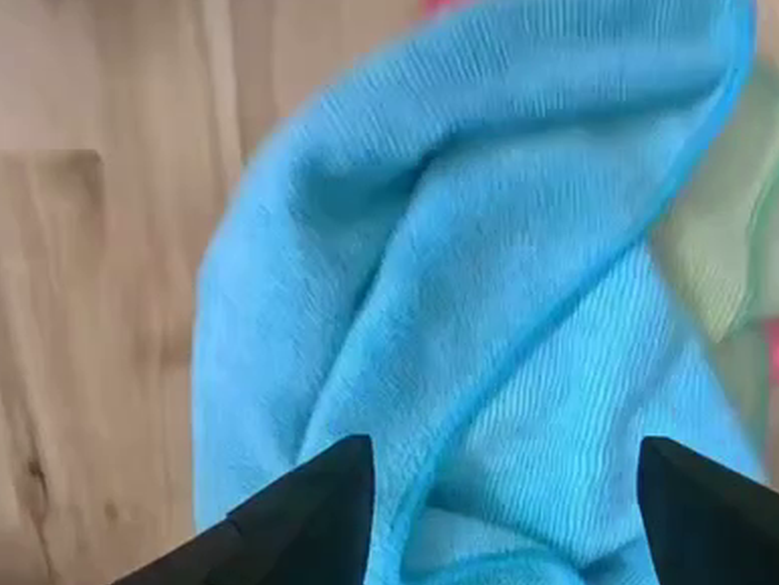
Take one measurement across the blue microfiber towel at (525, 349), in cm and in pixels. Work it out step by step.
Real size ≈ 14.8 cm
Endpoints: (196, 349), (705, 349)
Apparent size = 705 − 196 = 509 px
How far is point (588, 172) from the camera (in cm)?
17.7
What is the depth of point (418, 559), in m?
0.179
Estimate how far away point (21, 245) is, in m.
0.213
